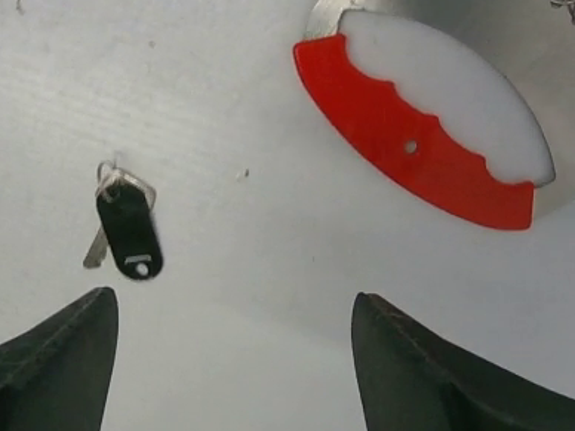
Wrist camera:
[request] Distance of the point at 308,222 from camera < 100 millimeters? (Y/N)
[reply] N
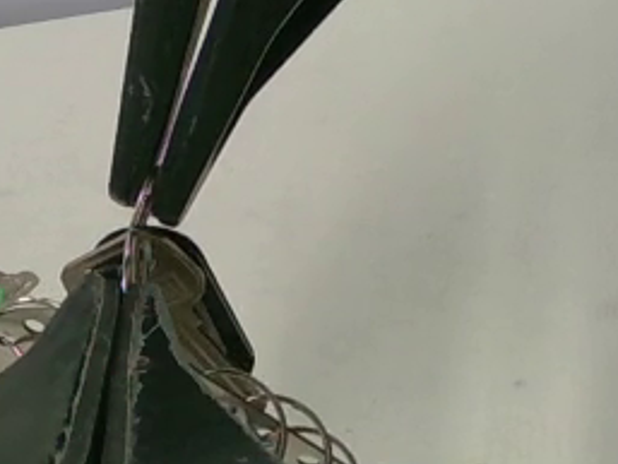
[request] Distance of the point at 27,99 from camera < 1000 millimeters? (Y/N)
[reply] Y
